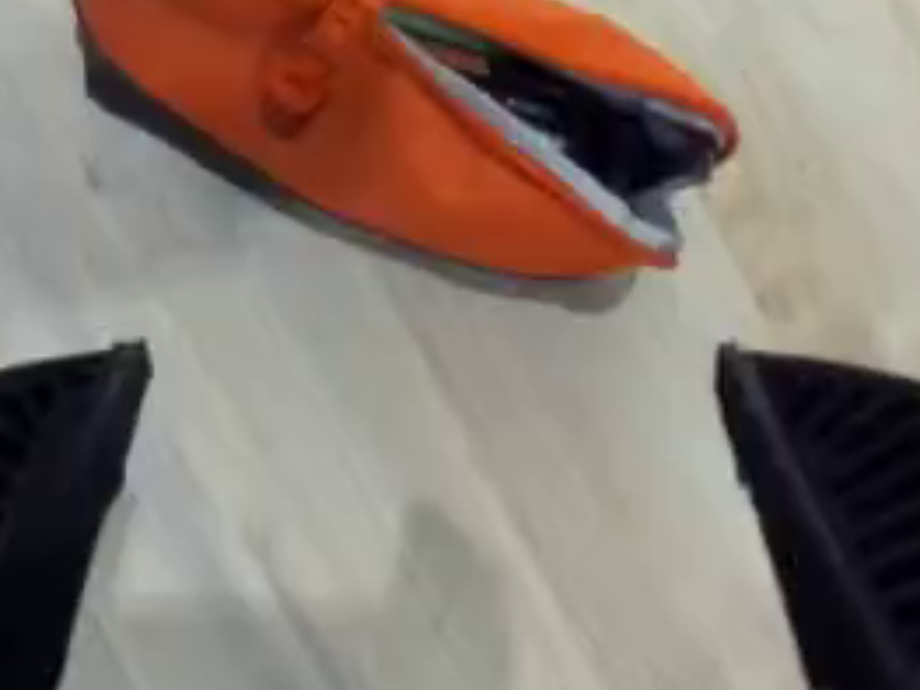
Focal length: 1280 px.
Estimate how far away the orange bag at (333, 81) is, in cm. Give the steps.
Real size ~ 21.7 cm
Endpoints: (79, 9), (691, 184)
Size in pixels = sqrt((691 - 79)**2 + (184 - 9)**2) = 637 px
Distance from the camera = focal length * real size / size in pixels = 1280 * 21.7 / 637 = 43.6 cm
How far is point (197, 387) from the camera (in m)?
0.46
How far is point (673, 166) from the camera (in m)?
0.45
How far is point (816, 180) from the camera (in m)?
0.54
